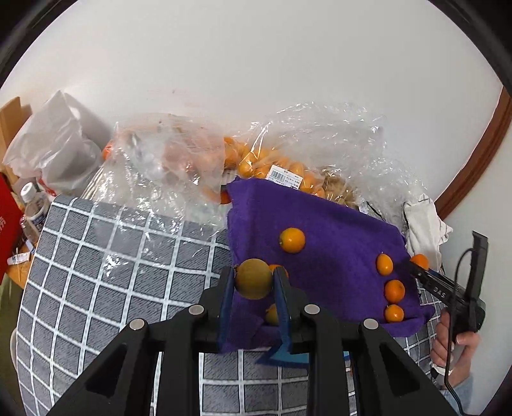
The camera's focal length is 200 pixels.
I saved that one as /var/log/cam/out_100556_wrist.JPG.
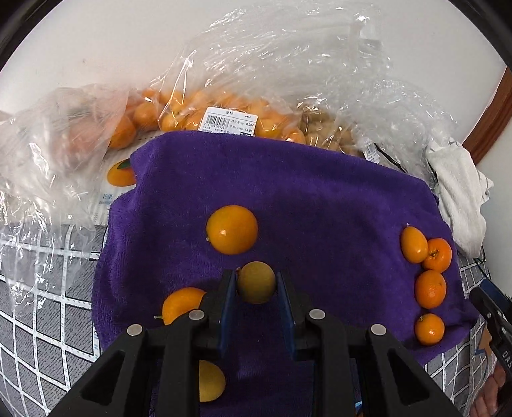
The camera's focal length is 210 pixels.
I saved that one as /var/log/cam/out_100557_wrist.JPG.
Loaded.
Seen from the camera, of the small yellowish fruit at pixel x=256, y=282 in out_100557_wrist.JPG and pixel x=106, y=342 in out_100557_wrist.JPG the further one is the small yellowish fruit at pixel x=256, y=282 in out_100557_wrist.JPG.
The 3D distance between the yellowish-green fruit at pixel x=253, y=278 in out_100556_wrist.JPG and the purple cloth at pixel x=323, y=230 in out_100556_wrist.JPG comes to 229 mm.
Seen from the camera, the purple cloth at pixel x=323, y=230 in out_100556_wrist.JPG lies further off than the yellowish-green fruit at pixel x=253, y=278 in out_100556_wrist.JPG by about 196 mm.
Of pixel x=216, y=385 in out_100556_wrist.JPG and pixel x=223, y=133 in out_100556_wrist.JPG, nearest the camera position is pixel x=216, y=385 in out_100556_wrist.JPG.
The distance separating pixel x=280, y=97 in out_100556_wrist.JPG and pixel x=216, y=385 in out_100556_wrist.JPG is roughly 437 mm.
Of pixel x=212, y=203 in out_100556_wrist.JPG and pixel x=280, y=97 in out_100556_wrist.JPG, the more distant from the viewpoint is pixel x=280, y=97 in out_100556_wrist.JPG.
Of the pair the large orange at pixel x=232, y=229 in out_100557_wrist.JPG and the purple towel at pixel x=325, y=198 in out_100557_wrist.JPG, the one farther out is the purple towel.
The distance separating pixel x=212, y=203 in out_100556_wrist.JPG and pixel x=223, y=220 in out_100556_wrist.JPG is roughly 28 mm.
